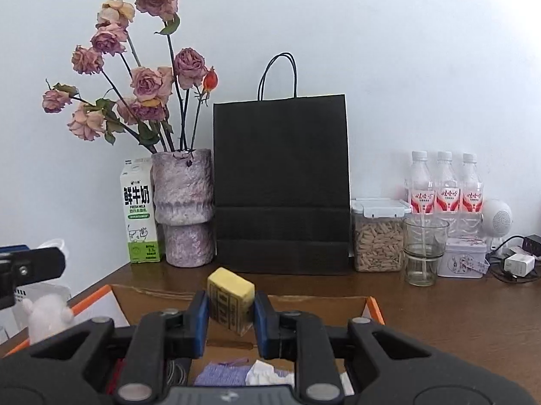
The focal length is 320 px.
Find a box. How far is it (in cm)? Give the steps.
Location: (145, 246)
Edges: (136, 159), (146, 262)
Size in pixels = √((146 - 136)² + (262 - 159)²) = 103 px
Actual size ≈ 23.3 cm
Distance from the camera = focal length × actual size / size in pixels = 320 × 23.3 / 103 = 72.4 cm
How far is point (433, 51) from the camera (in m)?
0.514
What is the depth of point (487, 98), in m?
0.495
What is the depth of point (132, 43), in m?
0.695
